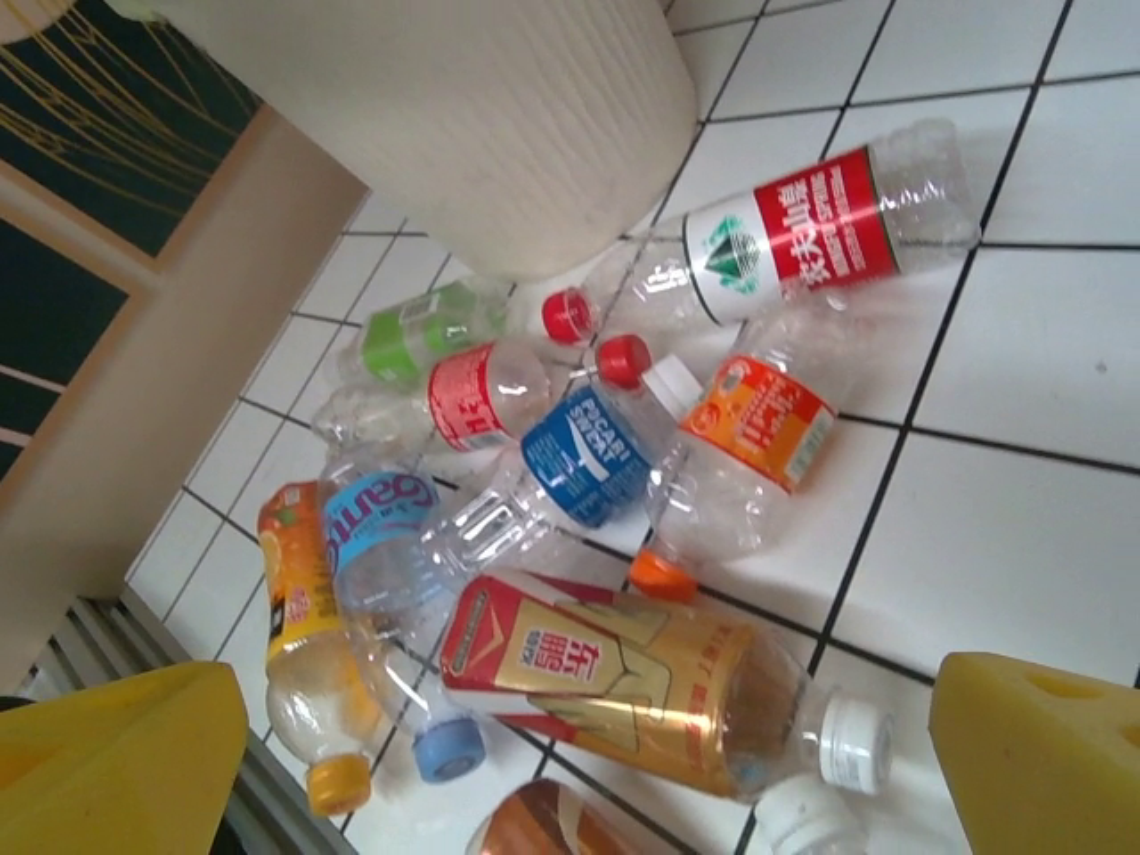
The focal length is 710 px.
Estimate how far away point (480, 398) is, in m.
0.395
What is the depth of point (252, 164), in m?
0.734
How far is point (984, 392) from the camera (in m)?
0.299
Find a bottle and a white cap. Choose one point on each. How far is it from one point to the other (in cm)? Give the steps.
Bottle: pixel (884, 209), depth ~ 30.6 cm
White cap: pixel (806, 818), depth ~ 23.0 cm
Gap across the image ~ 23.3 cm
Depth gap = 30.6 - 23.0 = 7.6 cm
Straight-line distance = sqrt(gap across the image**2 + depth gap**2) = sqrt(23.3**2 + 7.6**2) = 24.5 cm
